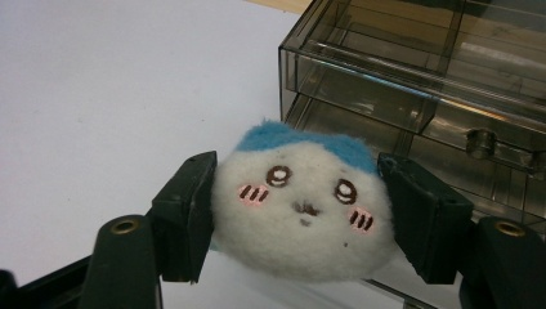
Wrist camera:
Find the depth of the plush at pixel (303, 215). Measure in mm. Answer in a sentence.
It's 72 mm away.
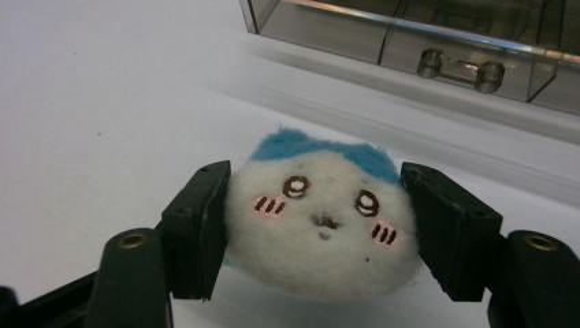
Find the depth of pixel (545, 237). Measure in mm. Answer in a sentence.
It's 65 mm away.
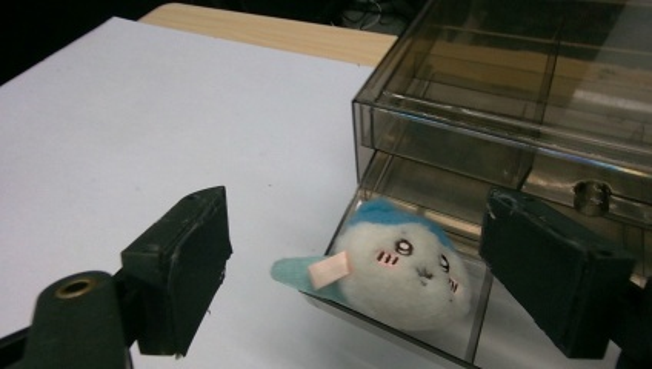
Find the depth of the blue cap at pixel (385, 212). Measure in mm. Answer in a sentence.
It's 155 mm away.
